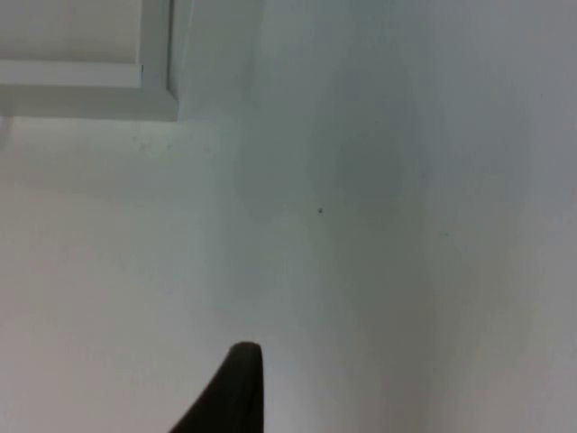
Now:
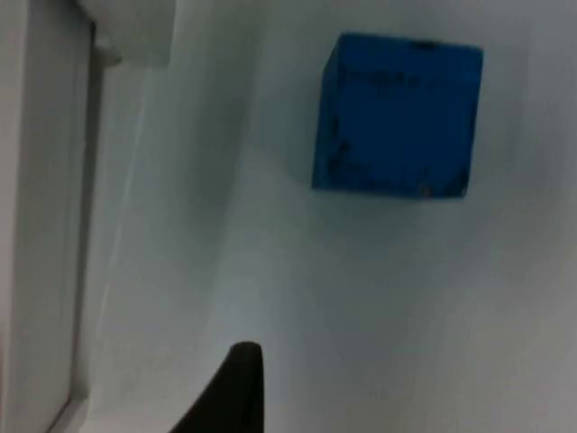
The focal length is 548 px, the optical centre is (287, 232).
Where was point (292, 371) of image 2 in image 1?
[314, 104]
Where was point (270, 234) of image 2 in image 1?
[294, 13]
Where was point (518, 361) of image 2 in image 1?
[480, 88]
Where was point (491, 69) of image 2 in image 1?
out of view
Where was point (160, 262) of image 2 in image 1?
[218, 35]
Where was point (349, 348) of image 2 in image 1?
[355, 87]
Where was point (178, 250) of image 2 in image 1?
[230, 27]
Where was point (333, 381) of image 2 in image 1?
[344, 110]
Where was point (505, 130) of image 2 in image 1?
out of view
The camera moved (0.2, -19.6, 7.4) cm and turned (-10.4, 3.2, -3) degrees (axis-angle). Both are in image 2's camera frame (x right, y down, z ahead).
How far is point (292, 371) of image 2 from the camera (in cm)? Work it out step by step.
Match in image 1: (314, 104)
Lens distortion: small
Corrected for the turn = (314, 104) rotated by (10.4, -3.2, 3) degrees = (294, -6)
Parallax in y = -6 − 371 = -377 px
Pixels from centre = -6 − 232 = -238 px
Depth = (focal length × move down − pixels from centre × move ahead) ÷ parallax = (548 × (-19.6) − (-238) × 7.4) ÷ (-377) = (-10740.8 − (-1761.2)) ÷ (-377) = -8979.6 ÷ (-377) = 23.8 cm
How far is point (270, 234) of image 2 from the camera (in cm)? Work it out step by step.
Match in image 1: (294, 13)
Lens distortion: small
Corrected for the turn = (294, 13) rotated by (10.4, -3.2, 3) degrees = (278, -113)
Parallax in y = -113 − 234 = -347 px
Pixels from centre = -113 − 232 = -345 px
Depth = (focal length × move down − pixels from centre × move ahead) ÷ parallax = (548 × (-19.6) − (-345) × 7.4) ÷ (-347) = (-10740.8 − (-2553)) ÷ (-347) = -8187.8 ÷ (-347) = 23.6 cm
